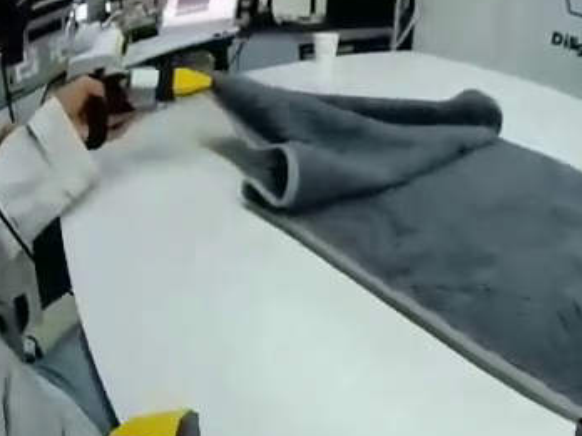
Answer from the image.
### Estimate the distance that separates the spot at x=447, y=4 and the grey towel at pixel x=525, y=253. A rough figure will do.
Approximately 297 cm.

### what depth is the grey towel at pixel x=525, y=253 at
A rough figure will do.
The grey towel at pixel x=525, y=253 sits about 22 cm away.

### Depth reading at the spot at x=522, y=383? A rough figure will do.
The spot at x=522, y=383 sits about 14 cm away.

